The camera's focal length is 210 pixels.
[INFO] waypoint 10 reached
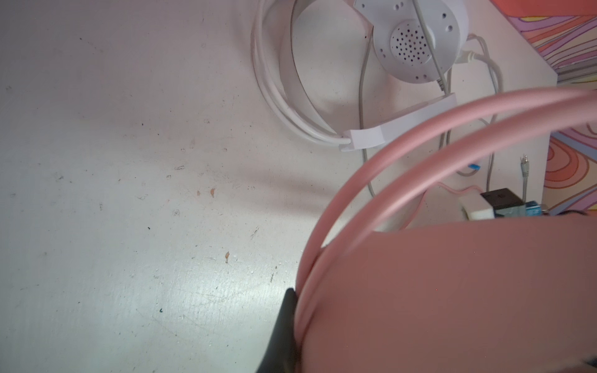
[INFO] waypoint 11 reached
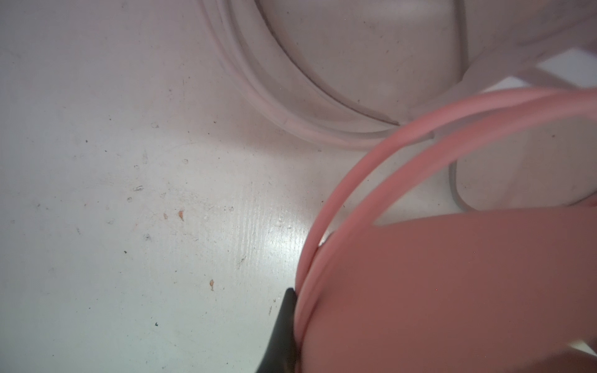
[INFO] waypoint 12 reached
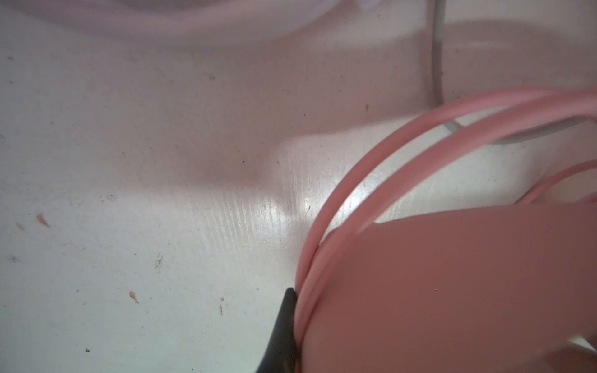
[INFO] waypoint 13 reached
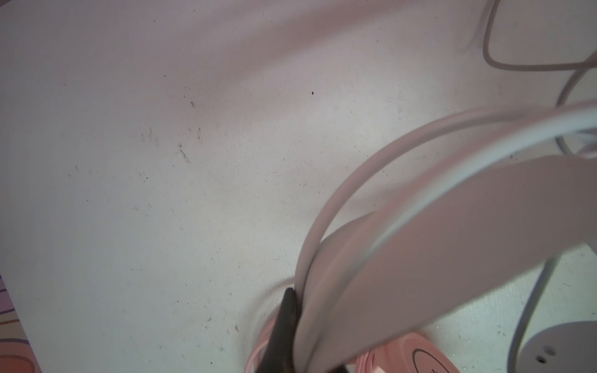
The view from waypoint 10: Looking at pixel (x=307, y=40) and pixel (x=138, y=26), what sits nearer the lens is pixel (x=138, y=26).
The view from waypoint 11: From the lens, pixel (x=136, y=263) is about 17.5 centimeters away.
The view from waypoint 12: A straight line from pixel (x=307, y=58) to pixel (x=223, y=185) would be 7.0 centimeters long.
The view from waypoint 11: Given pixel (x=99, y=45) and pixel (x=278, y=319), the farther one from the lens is pixel (x=99, y=45).
